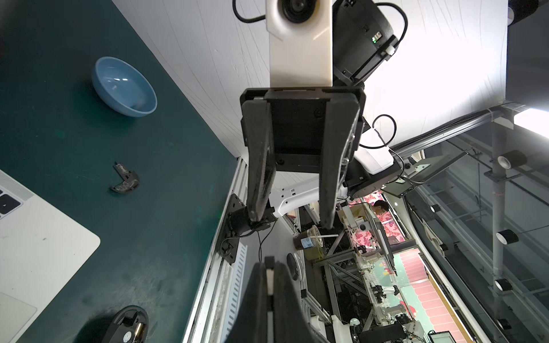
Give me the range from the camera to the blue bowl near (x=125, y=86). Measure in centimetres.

41.7

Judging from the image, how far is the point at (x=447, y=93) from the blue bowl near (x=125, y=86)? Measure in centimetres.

100.6

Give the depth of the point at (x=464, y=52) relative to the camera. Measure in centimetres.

62.2

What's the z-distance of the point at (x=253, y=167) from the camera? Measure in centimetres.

13.2

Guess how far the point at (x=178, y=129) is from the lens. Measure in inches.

21.1

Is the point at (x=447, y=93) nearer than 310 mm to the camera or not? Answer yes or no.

no

